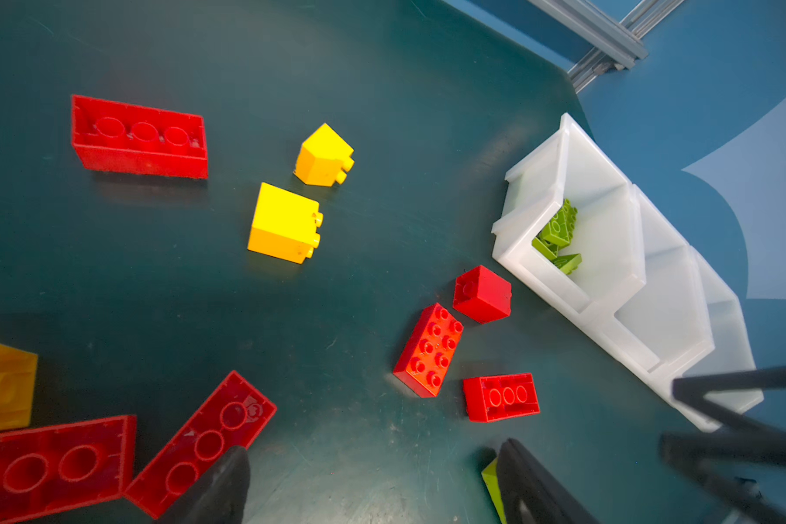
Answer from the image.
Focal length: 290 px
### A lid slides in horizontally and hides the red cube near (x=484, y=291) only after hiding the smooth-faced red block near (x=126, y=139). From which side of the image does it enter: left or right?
Left.

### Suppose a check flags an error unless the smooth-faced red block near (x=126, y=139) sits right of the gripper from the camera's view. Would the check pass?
No.

